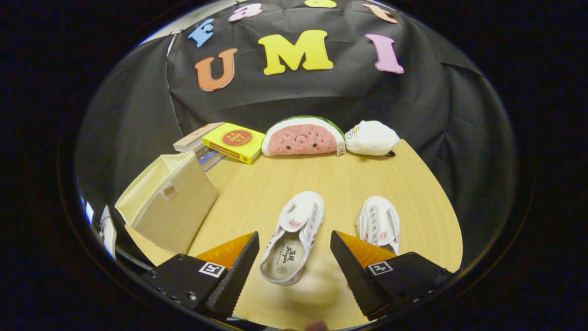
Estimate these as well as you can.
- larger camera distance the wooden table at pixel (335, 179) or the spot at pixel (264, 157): the spot at pixel (264, 157)
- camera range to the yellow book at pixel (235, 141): 54 centimetres
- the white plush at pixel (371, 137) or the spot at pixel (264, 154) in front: the white plush at pixel (371, 137)
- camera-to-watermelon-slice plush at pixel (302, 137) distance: 47 centimetres
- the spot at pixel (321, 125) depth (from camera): 46 centimetres
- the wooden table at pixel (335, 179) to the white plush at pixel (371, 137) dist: 20 centimetres
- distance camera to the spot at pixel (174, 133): 77 centimetres
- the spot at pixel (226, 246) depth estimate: 10 centimetres
